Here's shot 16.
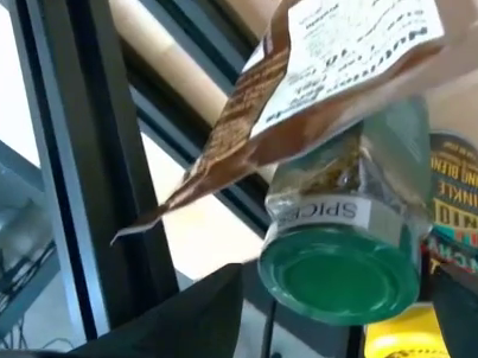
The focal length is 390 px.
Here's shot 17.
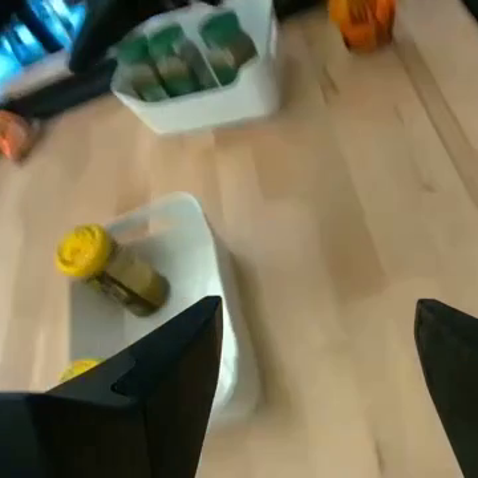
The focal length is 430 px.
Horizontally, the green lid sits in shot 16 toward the right.
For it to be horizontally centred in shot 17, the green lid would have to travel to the right.
